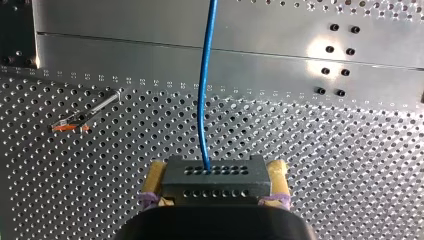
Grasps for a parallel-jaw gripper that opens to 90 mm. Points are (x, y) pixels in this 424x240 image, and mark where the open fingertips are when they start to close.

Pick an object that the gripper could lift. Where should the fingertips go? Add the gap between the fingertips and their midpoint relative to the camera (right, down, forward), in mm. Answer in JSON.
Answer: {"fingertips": [[76, 107], [79, 132]], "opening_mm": 28, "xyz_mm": [-145, -9, 324]}

